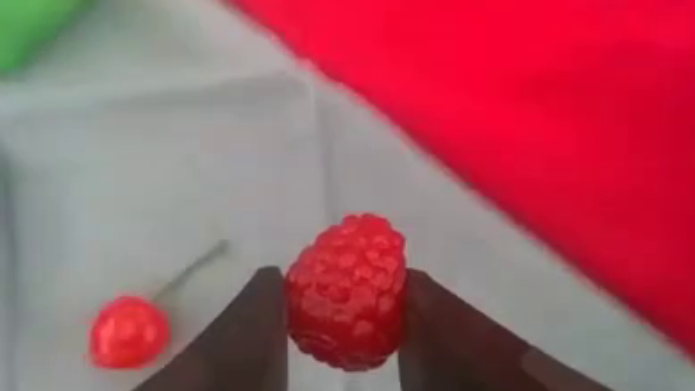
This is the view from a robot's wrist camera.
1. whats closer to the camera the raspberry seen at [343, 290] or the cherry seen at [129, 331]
The nearer one is the raspberry.
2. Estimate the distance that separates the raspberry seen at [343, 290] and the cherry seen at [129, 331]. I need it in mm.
It's about 98 millimeters.
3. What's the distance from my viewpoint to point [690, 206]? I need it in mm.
About 208 millimeters from the camera.
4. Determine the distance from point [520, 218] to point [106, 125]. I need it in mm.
They're about 145 millimeters apart.
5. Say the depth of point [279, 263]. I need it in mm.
193 millimeters or so.
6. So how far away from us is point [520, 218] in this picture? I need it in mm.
Approximately 202 millimeters.
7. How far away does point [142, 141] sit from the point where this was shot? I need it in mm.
That's 196 millimeters.
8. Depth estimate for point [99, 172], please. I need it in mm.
Maybe 193 millimeters.
